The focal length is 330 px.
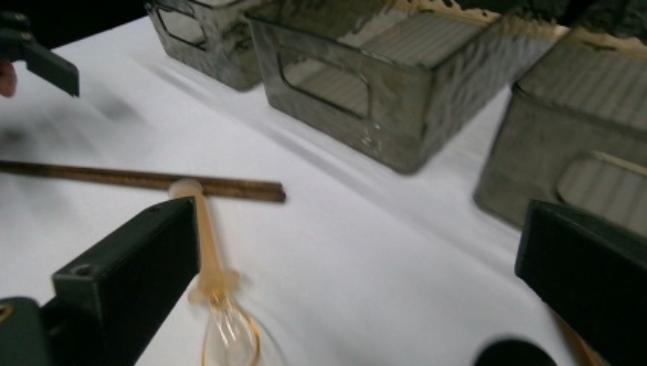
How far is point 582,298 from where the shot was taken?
7.0 centimetres

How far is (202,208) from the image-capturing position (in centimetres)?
20.2

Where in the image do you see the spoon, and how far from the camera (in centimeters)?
(209, 258), 17.6 centimeters

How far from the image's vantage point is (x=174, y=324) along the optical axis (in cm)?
16.4

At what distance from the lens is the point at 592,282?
0.221ft

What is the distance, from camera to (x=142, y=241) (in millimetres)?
66

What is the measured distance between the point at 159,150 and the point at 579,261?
26.9cm

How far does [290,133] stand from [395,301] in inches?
5.89

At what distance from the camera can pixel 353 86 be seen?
29.1cm

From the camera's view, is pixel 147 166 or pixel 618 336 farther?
pixel 147 166

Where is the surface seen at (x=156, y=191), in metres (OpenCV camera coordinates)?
(-0.115, 0.005, 0.229)

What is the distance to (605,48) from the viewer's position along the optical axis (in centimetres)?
29.9

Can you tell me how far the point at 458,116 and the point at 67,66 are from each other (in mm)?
288

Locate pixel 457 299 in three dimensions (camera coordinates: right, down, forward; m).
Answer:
(0.065, 0.056, 0.159)

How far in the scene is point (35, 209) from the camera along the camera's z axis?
0.755ft

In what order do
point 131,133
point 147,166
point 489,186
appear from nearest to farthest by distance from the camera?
point 489,186 < point 147,166 < point 131,133

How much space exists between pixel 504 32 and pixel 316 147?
14.4 centimetres
